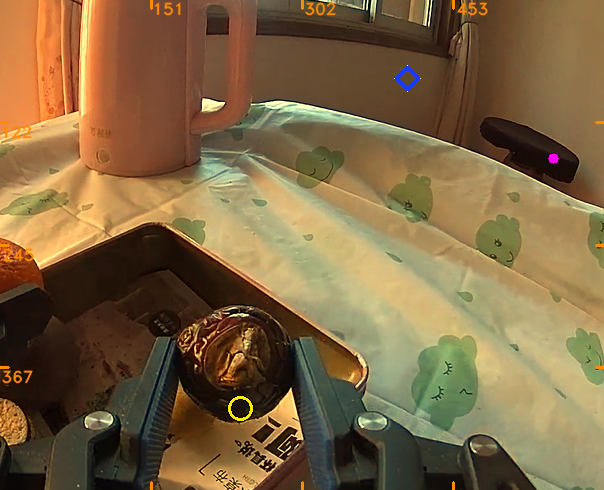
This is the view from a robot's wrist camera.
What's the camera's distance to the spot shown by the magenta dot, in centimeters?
157.2
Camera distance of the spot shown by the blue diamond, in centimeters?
181.5
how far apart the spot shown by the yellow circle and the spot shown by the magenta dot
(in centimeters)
201.0
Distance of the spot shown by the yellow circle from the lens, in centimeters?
10.1
